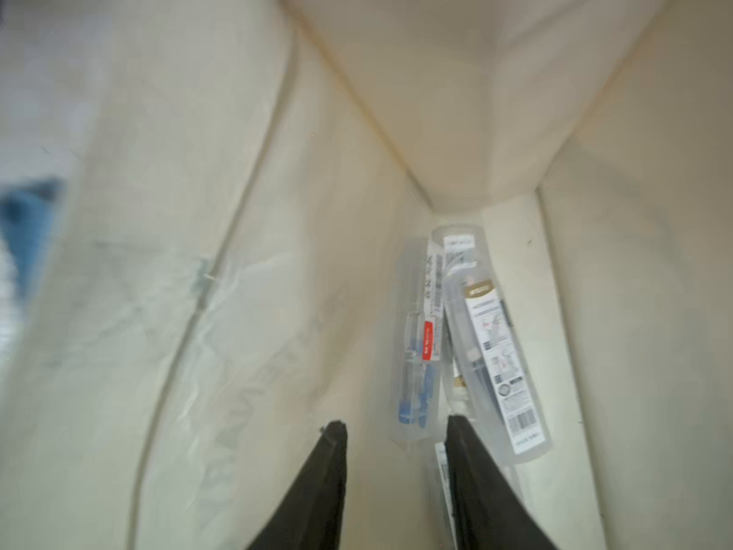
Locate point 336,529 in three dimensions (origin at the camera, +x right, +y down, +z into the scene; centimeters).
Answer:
(-0.8, 6.7, 8.9)

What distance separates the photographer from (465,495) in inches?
2.95

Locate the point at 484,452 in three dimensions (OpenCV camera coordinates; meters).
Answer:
(0.030, 0.041, 0.075)

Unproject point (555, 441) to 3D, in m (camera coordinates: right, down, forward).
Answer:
(0.147, 0.120, 0.228)

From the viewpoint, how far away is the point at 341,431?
0.307 ft

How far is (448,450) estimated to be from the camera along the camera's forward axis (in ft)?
0.31

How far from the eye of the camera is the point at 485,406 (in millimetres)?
213

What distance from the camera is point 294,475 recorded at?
19.2 centimetres

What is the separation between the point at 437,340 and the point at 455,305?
30 mm

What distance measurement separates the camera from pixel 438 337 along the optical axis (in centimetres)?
23.8

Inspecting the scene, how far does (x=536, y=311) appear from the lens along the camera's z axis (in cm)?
24.2

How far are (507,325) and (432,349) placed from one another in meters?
0.06

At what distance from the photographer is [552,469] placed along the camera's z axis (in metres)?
0.23

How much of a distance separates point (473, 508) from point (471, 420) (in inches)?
6.77

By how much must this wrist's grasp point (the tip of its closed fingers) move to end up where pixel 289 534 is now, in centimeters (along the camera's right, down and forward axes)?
(-2.3, -0.4, -3.6)

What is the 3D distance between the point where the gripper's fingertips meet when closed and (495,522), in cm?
4.1

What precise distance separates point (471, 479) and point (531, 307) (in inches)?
8.23

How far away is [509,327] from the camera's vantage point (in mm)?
215

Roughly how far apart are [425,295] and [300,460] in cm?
13.7

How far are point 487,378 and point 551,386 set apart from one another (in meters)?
0.07
